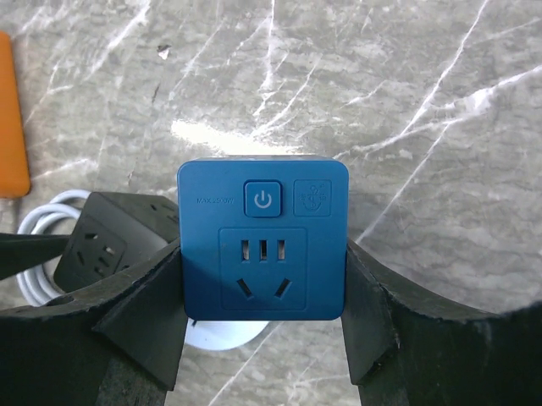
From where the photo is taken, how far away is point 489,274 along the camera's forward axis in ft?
0.667

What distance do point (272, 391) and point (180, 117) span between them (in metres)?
0.216

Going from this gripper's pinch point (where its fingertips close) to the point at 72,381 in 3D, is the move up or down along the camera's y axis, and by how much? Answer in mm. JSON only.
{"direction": "down", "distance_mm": 17}

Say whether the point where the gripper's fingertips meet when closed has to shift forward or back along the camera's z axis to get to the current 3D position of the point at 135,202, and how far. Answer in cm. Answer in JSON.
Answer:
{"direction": "forward", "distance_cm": 4.1}

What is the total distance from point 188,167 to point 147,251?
72 mm

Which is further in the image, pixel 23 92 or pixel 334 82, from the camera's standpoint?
pixel 23 92

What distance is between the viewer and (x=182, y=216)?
115 mm

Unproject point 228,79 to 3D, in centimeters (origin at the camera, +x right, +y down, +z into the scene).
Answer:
(-3.7, -9.2, 25.2)

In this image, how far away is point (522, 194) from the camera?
200 millimetres

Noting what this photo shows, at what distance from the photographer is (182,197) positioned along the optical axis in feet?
0.375

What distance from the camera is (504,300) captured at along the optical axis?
20.1 cm

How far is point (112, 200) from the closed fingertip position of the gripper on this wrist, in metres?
0.087

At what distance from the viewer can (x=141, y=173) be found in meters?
0.270

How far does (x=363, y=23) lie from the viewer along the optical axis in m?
0.227

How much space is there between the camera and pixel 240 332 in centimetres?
21.5

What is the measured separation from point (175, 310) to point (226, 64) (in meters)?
0.197

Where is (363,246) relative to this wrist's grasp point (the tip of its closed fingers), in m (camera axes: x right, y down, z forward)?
(0.063, 0.012, 0.074)

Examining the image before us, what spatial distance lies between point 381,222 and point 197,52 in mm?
189

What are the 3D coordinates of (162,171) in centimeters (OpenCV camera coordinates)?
(-9.2, -2.4, 26.5)

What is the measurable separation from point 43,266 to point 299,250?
28.4cm

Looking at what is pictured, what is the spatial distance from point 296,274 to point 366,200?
4.75 inches

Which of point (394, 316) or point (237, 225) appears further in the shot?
point (237, 225)

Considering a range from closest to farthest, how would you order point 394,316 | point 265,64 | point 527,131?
1. point 394,316
2. point 527,131
3. point 265,64

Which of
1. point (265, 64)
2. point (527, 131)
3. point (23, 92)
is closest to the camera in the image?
point (527, 131)

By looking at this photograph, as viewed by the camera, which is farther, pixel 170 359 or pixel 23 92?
pixel 23 92

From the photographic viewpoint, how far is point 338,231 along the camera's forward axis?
0.116 meters

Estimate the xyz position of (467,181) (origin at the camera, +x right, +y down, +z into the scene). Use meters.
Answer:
(0.119, -0.012, 0.208)
